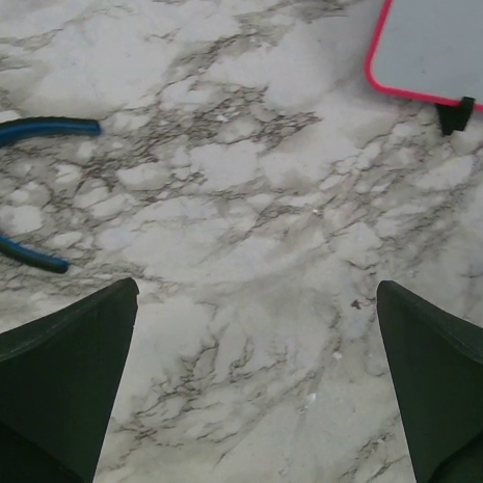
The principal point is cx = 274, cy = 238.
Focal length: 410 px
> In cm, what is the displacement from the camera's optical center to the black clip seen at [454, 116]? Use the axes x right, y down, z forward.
[17.1, -11.6, 38.6]
